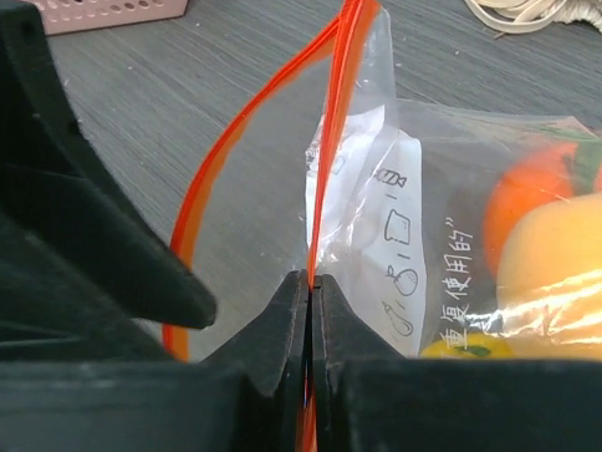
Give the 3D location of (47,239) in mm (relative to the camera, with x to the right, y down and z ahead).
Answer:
(-87, 5, 171)

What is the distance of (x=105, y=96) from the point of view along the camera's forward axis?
1.449 ft

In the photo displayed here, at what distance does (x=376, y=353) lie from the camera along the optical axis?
0.279 feet

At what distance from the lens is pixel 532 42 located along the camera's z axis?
33.3 centimetres

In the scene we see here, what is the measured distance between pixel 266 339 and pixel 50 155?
4.13 inches

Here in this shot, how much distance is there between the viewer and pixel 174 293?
0.175 meters

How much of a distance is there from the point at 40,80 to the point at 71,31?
39.8 cm

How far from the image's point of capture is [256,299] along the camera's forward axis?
1.046 ft

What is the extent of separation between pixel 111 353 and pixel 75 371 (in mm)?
110

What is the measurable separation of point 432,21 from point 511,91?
0.088m

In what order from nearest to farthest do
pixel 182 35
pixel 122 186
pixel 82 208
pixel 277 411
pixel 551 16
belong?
pixel 277 411
pixel 82 208
pixel 551 16
pixel 122 186
pixel 182 35

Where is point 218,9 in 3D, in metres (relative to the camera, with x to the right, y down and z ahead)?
(-0.075, -0.196, 0.444)

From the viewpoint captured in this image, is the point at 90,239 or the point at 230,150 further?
the point at 230,150

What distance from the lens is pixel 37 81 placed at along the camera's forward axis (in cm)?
15.1

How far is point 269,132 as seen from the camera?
370 mm

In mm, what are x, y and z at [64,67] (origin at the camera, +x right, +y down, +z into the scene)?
(-229, -153, 476)

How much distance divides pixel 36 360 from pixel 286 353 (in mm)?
82

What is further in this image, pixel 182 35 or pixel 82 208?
pixel 182 35

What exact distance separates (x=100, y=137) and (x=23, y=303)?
0.328m

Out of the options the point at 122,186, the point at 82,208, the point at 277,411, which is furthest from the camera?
the point at 122,186

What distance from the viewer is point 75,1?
0.447 metres

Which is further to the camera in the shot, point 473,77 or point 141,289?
point 473,77

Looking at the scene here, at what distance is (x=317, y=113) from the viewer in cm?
36.3
